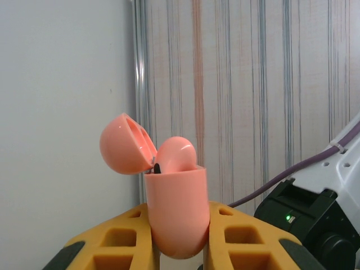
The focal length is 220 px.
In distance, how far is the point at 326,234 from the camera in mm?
188

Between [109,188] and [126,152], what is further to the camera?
[109,188]

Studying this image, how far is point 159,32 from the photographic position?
880 millimetres

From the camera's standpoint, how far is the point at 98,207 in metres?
0.803

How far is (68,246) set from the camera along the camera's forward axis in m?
0.066

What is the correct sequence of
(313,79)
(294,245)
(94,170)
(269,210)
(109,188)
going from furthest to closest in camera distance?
(109,188), (94,170), (313,79), (269,210), (294,245)

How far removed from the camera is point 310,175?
9.38 inches

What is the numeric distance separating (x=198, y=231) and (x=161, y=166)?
2.5 cm

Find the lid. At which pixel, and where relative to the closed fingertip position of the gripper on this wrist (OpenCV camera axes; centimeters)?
[126, 144], offset (-1.8, -3.1, -2.0)

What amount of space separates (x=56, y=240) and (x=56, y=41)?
604 mm

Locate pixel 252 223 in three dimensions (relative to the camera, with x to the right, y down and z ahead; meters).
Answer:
(0.025, 0.030, 0.074)

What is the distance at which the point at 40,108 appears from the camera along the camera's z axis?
0.614m

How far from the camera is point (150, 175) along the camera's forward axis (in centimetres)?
7.2

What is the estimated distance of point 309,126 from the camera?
0.655 metres

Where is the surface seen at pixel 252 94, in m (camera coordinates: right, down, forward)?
(0.250, -0.131, 0.728)

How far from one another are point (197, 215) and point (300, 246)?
0.103ft

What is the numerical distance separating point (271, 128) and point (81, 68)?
2.149 feet

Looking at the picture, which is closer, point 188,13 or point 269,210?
point 269,210
